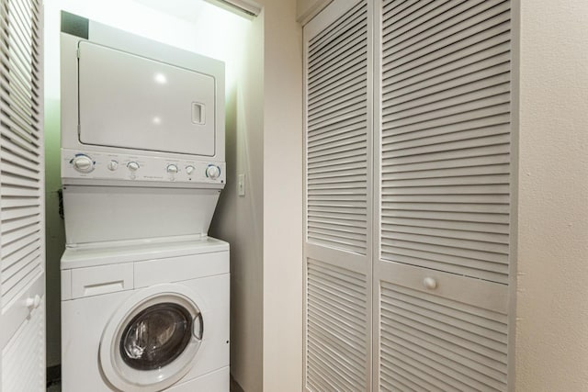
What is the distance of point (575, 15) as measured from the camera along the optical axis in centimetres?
70

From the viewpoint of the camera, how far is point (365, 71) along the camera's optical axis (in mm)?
1282

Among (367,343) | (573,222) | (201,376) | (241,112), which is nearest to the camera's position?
(573,222)

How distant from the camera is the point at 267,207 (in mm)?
1534

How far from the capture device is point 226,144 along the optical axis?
1986 mm

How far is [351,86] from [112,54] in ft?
4.00

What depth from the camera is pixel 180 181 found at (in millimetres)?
1558

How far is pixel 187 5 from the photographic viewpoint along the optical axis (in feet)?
6.80

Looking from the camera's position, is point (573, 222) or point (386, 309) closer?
point (573, 222)

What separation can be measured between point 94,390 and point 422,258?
1540mm

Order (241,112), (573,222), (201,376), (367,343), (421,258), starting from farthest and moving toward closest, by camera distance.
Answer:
(241,112) → (201,376) → (367,343) → (421,258) → (573,222)

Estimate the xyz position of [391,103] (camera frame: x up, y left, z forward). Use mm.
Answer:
(394, -416, 1159)

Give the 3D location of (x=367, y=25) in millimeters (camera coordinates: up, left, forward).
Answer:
(793, -339, 1267)

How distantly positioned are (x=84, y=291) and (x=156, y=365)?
0.54 meters

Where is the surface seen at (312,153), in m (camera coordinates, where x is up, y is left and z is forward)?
(0.25, -0.11, 1.62)

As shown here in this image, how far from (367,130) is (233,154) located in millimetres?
968

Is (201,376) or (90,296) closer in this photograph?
(90,296)

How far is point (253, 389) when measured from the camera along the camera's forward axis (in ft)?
5.33

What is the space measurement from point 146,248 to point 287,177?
0.86m

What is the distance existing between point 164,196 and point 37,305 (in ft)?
2.47

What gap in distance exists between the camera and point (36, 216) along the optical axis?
1016 mm

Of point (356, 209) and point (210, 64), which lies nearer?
point (356, 209)

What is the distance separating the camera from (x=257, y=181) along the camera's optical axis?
158 cm
